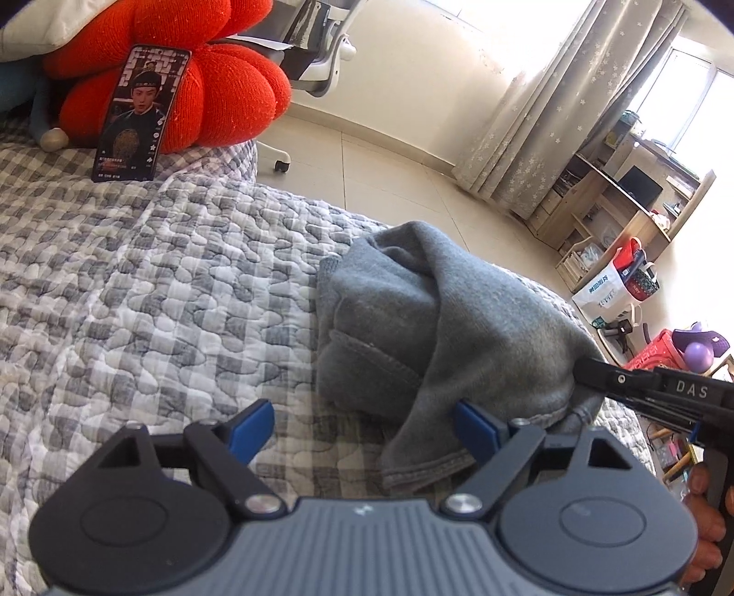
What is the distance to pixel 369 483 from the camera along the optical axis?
184 mm

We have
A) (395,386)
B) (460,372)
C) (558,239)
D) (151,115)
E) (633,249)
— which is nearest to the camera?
(460,372)

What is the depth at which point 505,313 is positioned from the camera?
16.4 cm

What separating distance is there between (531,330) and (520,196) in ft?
7.703

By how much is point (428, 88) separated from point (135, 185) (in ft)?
6.899

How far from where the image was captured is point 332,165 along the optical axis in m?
1.492

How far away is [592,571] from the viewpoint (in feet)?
0.117

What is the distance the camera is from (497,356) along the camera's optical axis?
153 mm

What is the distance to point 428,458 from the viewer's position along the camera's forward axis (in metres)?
0.155

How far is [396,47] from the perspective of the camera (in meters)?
1.555

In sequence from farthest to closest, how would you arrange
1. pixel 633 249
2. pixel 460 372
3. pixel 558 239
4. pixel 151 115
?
pixel 558 239, pixel 633 249, pixel 151 115, pixel 460 372

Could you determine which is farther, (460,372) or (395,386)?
(395,386)

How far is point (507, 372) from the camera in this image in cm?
15.4

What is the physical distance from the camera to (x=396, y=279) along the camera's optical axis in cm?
19.9

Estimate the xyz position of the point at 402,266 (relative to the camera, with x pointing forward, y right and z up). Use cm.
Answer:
(21.4, 2.5, 3.6)

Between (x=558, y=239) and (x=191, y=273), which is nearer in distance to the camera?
(x=191, y=273)

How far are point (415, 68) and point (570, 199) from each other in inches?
53.41

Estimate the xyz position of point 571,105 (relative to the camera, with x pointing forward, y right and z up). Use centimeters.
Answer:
(155.1, 133.4, 138.8)

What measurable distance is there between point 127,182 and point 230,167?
19.5cm

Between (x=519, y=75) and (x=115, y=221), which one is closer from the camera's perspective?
(x=115, y=221)

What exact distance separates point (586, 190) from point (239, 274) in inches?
98.93

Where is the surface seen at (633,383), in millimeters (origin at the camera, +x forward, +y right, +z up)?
(157, 165, -37)

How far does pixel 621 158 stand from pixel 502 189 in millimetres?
1081
